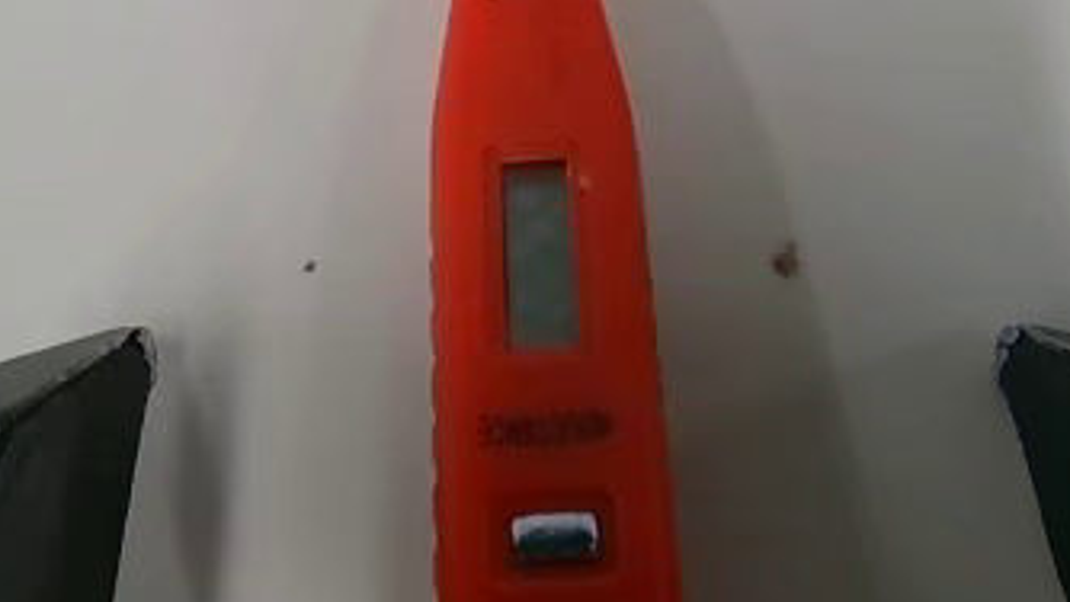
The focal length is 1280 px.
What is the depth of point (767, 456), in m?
0.099
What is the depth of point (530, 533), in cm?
8.2
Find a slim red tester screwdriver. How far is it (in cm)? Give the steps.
Location: (539, 379)
Opposite edges: (429, 276), (647, 268)
Size in the image = sqrt((647 - 429)^2 + (276 - 268)^2) = 218 px
True size: about 1.5 cm
Depth = focal length * true size / size in the image = 1280 * 1.5 / 218 = 8.8 cm
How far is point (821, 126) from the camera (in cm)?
10.8
